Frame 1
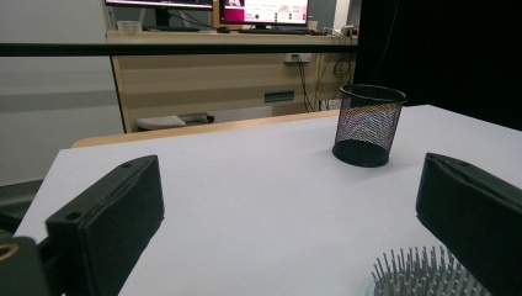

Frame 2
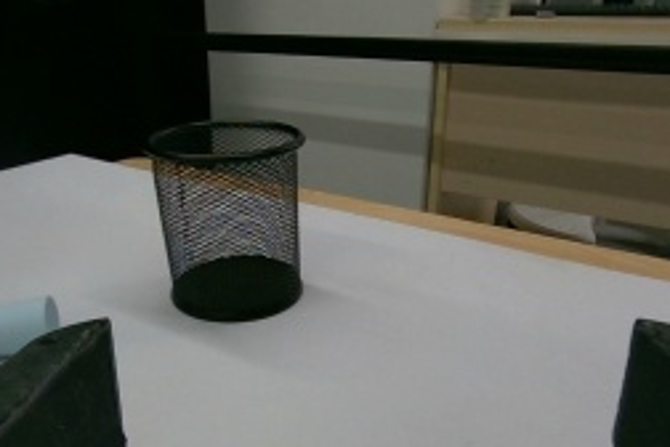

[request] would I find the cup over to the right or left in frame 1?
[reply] right
